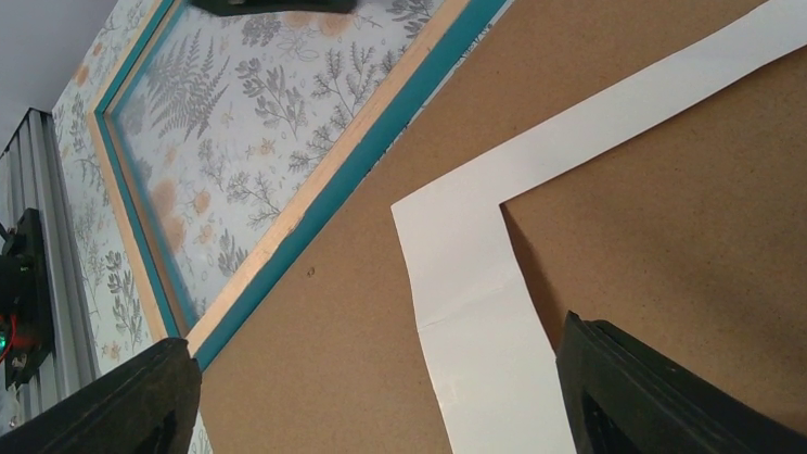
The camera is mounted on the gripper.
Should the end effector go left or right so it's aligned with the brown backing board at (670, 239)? Should be right.
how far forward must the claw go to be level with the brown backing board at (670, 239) 68 millimeters or so.
